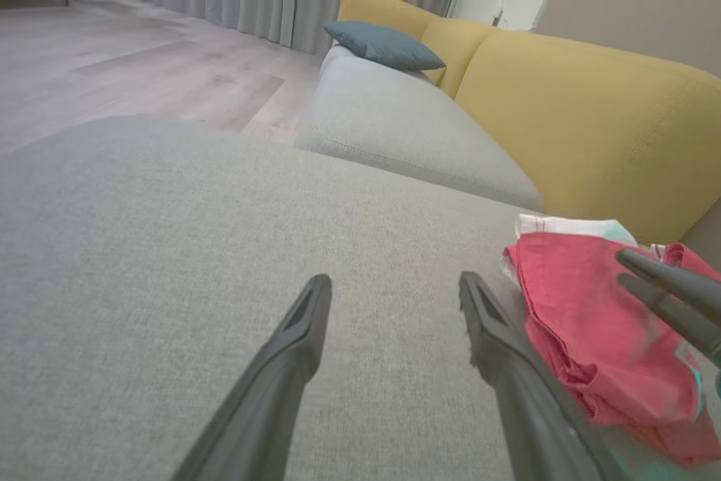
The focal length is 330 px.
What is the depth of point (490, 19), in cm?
213.9
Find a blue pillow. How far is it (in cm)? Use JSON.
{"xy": [380, 44], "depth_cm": 150.7}
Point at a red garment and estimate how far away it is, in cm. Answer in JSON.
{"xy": [611, 349], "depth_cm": 21.9}
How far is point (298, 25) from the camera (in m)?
3.125
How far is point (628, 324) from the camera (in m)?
0.226
